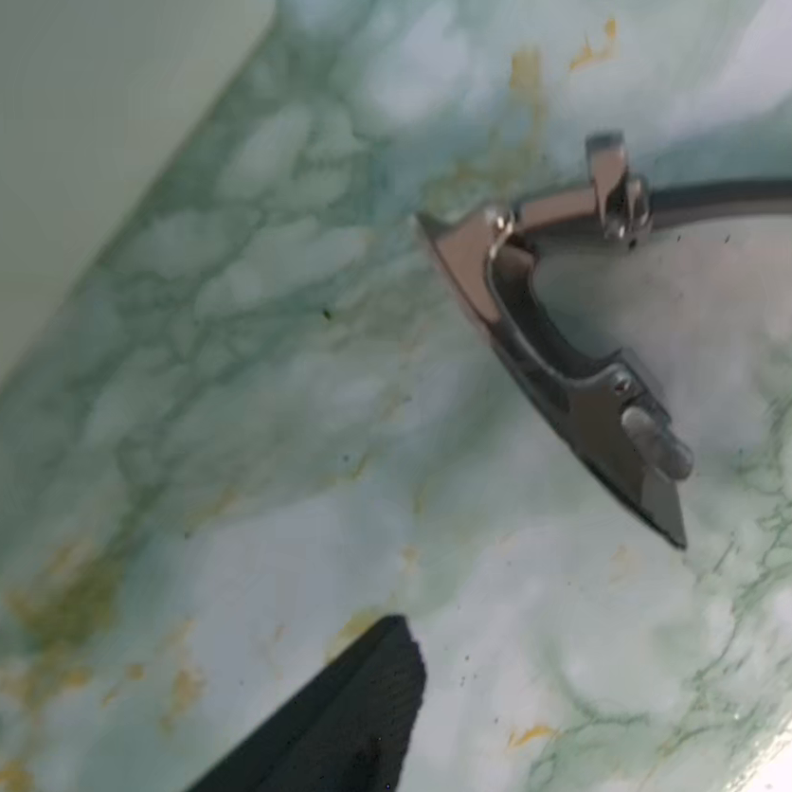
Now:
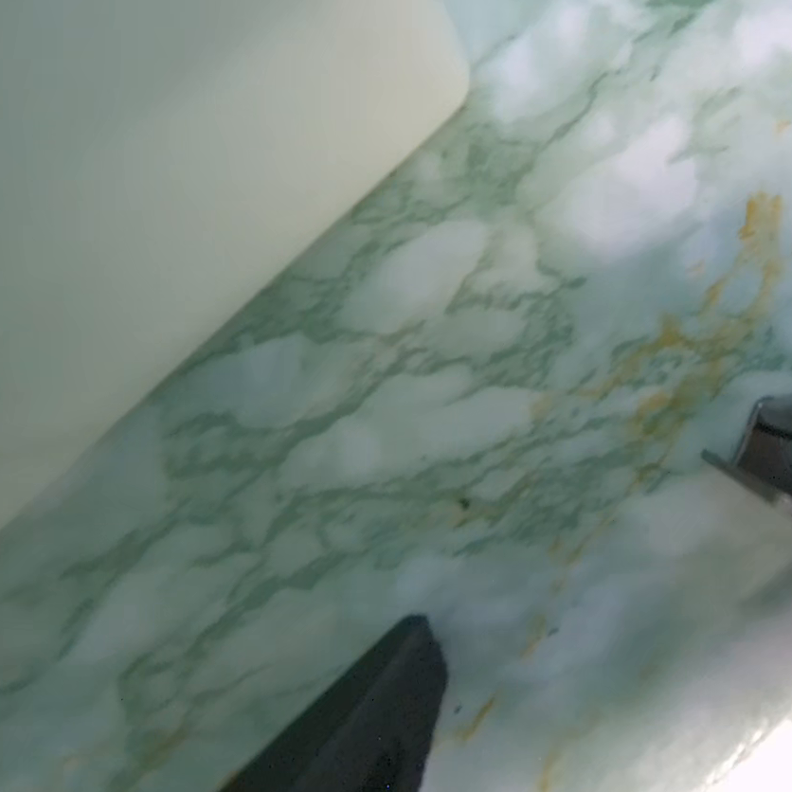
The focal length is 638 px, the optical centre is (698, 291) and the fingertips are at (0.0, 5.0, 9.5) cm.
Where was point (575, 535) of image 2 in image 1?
[412, 328]
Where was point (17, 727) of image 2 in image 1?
[58, 488]
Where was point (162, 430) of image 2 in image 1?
[112, 286]
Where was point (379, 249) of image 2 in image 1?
[235, 138]
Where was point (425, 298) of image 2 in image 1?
[274, 170]
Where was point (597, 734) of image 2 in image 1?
[452, 469]
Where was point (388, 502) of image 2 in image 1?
[273, 319]
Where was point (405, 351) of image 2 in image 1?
[266, 210]
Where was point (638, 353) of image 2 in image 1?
[440, 188]
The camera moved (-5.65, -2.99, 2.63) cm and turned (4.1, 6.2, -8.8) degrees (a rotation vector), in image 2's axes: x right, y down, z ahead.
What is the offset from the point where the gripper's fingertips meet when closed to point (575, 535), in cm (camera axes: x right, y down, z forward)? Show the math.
Same point in image 1: (412, 328)
Lens distortion: small
Without the rotation = (412, 328) rotated by (-4.1, -6.2, 8.8) degrees = (317, 325)
Shift in x = 317 − 575 = -258 px
Pixels from centre = 317 − 698 = -381 px
Depth = (focal length × move right − pixels from centre × move ahead) / shift = (638 × (-5.65) − (-381) × 2.63) / (-258) = (-3604.7 − (-1002.03)) / (-258) = -2602.67 / (-258) = 10.1 cm
Right of the camera ≈ -2.0 cm
Down from the camera ≈ 3.6 cm
Offset = (right, down, depth) − fingertips = (-2.0, 3.6, 10.1) − (0.0, 5.0, 9.5) = (-2.0, -1.4, 0.6) cm
Between the fingers? maybe
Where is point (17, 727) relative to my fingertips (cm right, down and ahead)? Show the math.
Same point in image 1: (58, 488)
Lens distortion: small
Without the rotation = (58, 488) rotated by (-4.1, -6.2, 8.8) degrees = (-146, 446)
Shift in y = 446 − 727 = -281 px
Pixels from centre = 446 − 291 = 155 px
Depth = (focal length × move down − pixels from centre × move ahead) / shift = (638 × (-2.99) − 155 × 2.63) / (-281) = (-1907.62 − 407.65) / (-281) = -2315.27 / (-281) = 8.2 cm
Right of the camera ≈ -8.7 cm
Down from the camera ≈ 5.3 cm
Offset = (right, down, depth) − fingertips = (-8.7, 5.3, 8.2) − (0.0, 5.0, 9.5) = (-8.7, 0.3, -1.3) cm
Between the fingers? no
